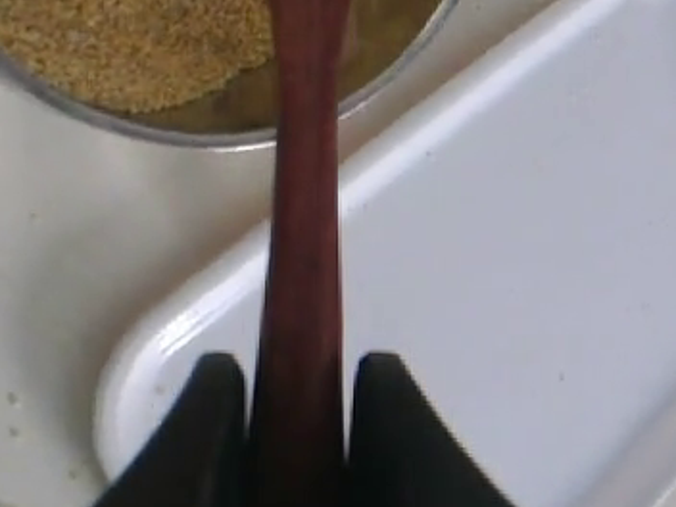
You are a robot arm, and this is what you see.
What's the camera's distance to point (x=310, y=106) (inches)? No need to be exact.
about 5 in
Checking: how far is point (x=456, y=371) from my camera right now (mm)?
about 316 mm
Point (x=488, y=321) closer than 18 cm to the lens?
no
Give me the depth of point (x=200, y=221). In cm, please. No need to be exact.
about 25 cm
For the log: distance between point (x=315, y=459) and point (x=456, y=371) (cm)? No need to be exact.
about 22 cm
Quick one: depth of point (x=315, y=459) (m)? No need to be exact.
about 0.10 m
